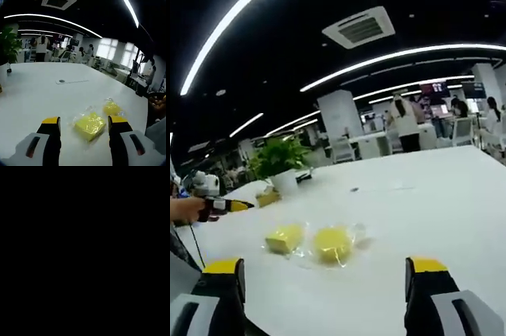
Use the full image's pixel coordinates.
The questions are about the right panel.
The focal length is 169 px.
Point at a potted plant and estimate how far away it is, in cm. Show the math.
Pixel: (279, 162)
Opposite edges: (270, 179), (297, 139)
Apparent span = sqrt((297 - 270)^2 + (179 - 139)^2) = 48 px
True span ≈ 27.5 cm
Depth = focal length * true span / apparent span = 169 * 27.5 / 48 = 96.8 cm
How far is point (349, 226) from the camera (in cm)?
44.6
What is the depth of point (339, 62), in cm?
323.7
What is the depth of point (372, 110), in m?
5.504
